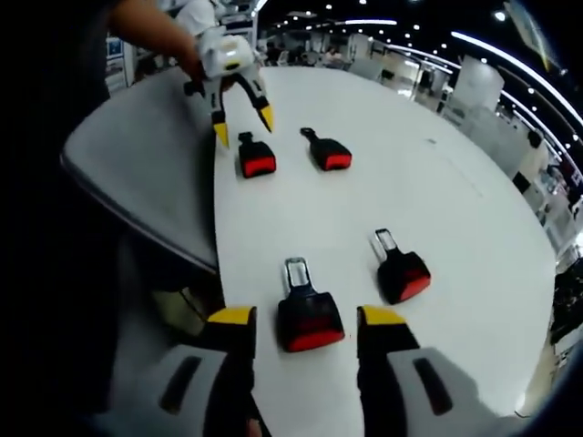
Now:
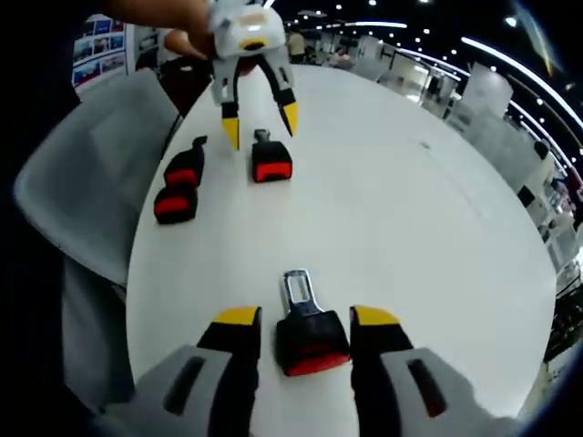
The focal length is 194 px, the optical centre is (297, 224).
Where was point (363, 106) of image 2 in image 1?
[373, 106]
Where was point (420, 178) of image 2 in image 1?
[432, 168]
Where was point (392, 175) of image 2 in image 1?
[412, 165]
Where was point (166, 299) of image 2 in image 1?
[272, 268]
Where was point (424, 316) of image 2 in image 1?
[455, 262]
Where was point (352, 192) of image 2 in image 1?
[391, 178]
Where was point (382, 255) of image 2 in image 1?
[421, 221]
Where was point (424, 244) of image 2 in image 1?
[444, 215]
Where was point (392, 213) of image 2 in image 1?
[420, 193]
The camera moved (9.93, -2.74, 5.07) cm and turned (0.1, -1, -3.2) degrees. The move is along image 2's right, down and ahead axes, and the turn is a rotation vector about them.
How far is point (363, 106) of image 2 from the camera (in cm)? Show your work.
Match in image 1: (373, 106)
Lens distortion: too large to triangulate
Depth by eye ≈ 53.5 cm
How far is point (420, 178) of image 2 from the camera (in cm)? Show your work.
Match in image 1: (432, 168)
Lens distortion: too large to triangulate
Depth by eye ≈ 30.2 cm
